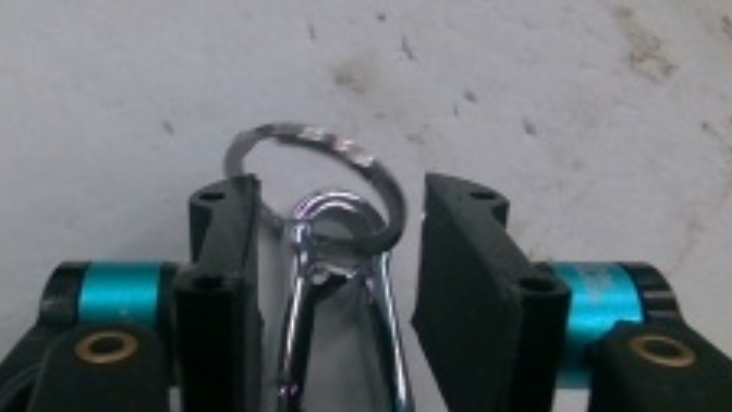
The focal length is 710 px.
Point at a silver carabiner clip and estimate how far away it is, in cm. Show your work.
Location: (321, 273)
Edges: (282, 341), (400, 341)
Apparent span = 400 - 282 = 118 px
Real span ≈ 1.8 cm
Distance = focal length * real span / apparent span = 710 * 1.8 / 118 = 10.8 cm
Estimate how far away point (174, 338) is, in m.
0.08
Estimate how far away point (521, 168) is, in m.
0.14
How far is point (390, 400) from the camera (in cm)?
10.5
